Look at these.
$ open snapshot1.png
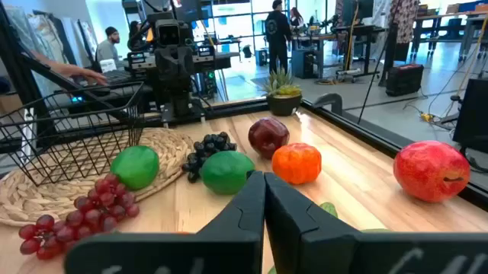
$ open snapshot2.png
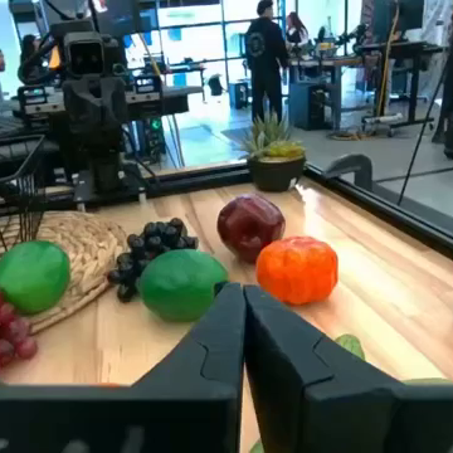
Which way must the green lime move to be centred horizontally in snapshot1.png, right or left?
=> right
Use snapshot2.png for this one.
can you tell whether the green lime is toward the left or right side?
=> left
